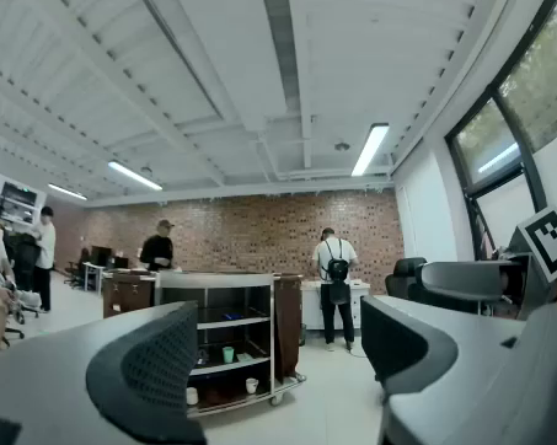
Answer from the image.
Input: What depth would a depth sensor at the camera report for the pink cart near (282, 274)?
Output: I don't see any pink cart in this image.
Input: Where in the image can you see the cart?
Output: (221, 341)
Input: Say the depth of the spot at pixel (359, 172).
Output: The depth is 2.77 meters.
